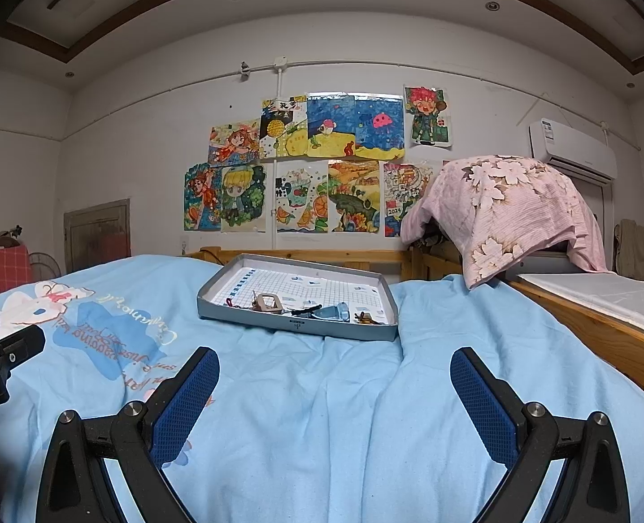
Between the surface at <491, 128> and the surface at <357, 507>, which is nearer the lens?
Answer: The surface at <357, 507>
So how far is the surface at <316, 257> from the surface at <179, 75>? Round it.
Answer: 149cm
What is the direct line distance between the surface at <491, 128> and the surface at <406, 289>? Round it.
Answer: 127cm
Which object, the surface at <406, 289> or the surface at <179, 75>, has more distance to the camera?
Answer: The surface at <179, 75>
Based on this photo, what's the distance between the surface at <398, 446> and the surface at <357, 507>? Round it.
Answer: 6cm
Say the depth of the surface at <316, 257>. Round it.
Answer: 131cm
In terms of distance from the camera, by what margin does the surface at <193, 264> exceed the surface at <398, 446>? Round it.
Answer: 40cm
